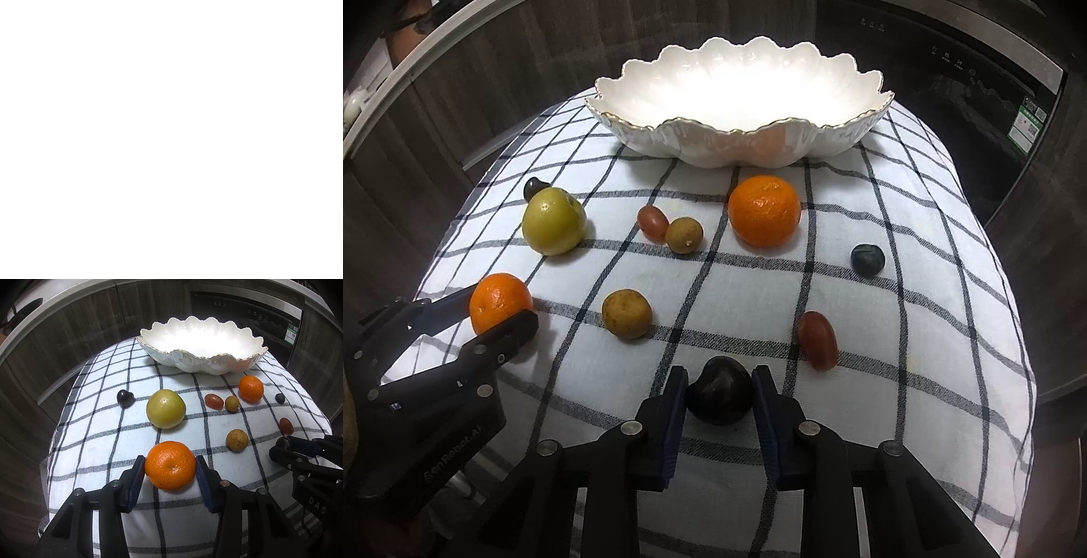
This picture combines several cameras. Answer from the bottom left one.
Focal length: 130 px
- Who's closer to the camera, the blueberry at pixel 279,398 or the green apple at pixel 166,409?
- It's the green apple.
- How wide should I open the fingers to get around the green apple at pixel 166,409?
- Close to 1.8 inches.
- What's the distance to the orange mandarin at pixel 170,465 from the camera position?
- Roughly 3.9 inches from the viewpoint.
